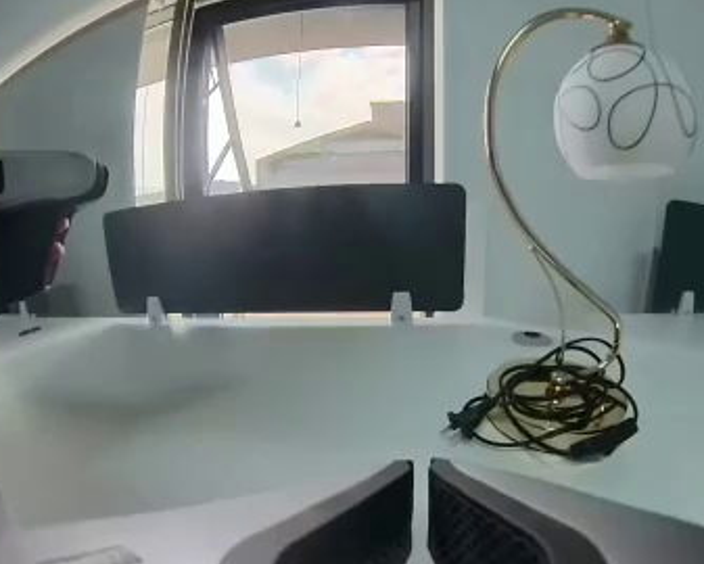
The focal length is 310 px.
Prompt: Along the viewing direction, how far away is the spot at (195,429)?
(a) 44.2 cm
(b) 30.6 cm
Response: b

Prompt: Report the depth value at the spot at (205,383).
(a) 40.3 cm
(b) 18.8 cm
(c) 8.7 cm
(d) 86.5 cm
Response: a

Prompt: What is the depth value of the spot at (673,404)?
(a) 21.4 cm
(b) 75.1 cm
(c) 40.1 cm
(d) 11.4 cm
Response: a

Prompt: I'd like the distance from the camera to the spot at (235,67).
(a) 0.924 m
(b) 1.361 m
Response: a

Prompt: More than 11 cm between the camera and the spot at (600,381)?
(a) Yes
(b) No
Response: a

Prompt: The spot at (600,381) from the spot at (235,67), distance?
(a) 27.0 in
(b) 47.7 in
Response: b

